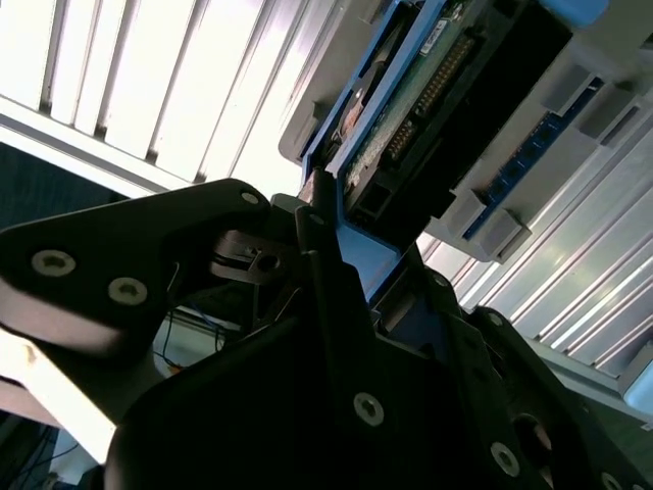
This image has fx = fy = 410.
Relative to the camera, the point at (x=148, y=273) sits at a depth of 3.0 in.
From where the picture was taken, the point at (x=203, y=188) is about 4.2 in away.
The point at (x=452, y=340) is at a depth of 3.7 in.
